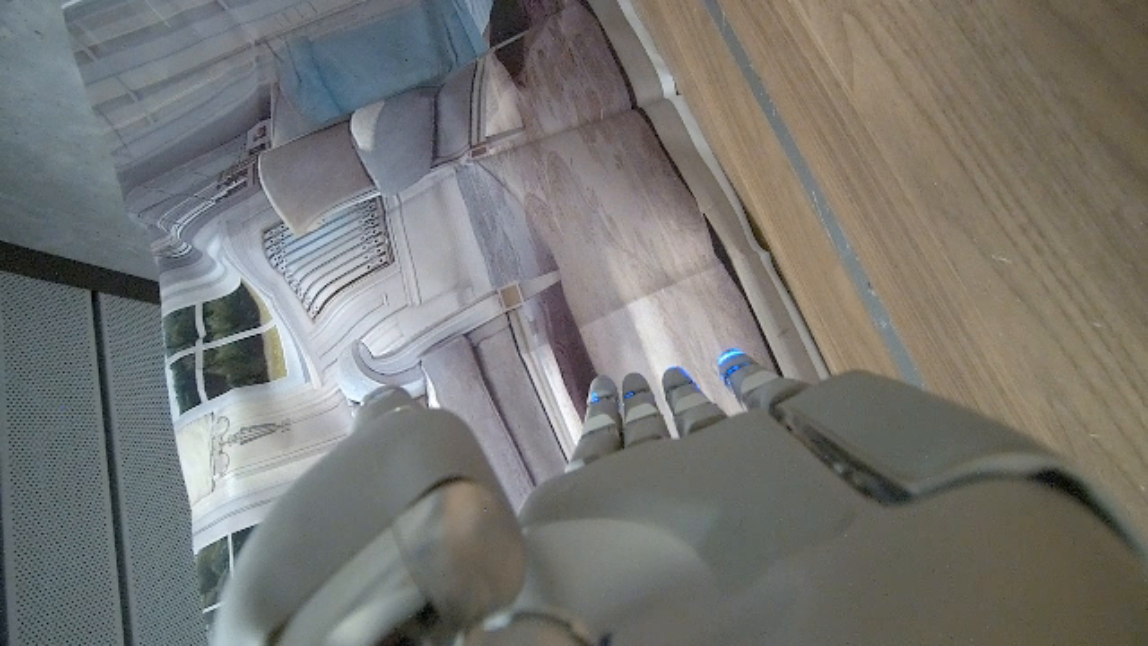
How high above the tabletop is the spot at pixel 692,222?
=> 63 millimeters
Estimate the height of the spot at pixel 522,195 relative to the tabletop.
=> 226 millimeters
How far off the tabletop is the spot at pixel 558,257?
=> 211 millimeters
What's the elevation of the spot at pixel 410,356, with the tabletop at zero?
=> 417 millimeters
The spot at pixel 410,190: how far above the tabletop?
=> 360 millimeters
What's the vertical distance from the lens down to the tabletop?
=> 190 millimeters
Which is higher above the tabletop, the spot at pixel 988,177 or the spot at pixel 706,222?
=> The spot at pixel 706,222
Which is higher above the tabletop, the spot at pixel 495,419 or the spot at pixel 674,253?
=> The spot at pixel 495,419
